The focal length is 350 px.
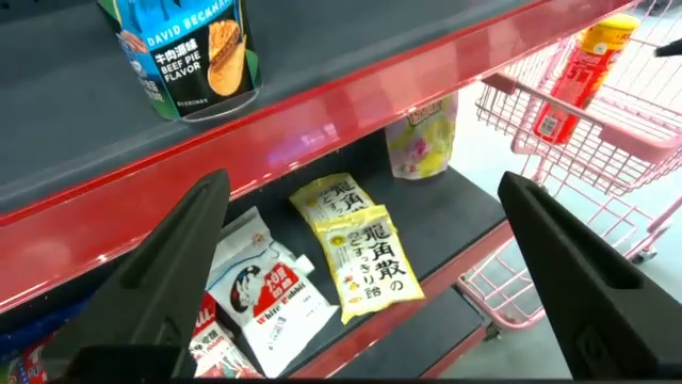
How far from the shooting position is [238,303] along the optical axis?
528mm

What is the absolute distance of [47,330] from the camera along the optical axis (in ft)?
1.751

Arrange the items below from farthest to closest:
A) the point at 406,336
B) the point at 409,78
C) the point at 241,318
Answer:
the point at 406,336, the point at 241,318, the point at 409,78

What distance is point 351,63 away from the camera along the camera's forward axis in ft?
0.741

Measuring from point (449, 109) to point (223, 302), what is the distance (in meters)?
0.552

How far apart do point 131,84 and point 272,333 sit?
1.293ft

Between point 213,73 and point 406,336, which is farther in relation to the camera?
point 406,336

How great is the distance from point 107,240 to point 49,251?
2.4 centimetres

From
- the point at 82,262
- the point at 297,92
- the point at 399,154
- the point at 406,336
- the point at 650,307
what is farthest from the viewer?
the point at 406,336

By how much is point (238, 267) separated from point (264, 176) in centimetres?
39.0

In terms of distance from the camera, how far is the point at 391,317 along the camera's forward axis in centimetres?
56.1

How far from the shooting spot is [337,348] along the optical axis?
527 millimetres

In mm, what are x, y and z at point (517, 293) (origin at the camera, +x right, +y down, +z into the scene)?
(536, 287, 1056)

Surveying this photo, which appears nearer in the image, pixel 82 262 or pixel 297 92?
pixel 82 262

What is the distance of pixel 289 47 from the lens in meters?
0.240

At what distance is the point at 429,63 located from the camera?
25.3 cm

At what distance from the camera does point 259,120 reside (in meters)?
0.204

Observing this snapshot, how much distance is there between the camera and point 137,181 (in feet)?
0.595

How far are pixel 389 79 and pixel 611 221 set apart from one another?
135.2 cm

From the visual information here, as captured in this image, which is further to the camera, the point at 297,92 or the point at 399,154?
the point at 399,154

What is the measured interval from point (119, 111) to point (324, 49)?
0.133m

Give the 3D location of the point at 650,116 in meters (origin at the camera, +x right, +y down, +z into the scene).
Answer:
(0.646, -0.170, 0.727)

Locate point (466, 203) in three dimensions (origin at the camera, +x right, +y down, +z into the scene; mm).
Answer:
(250, 9, 694)
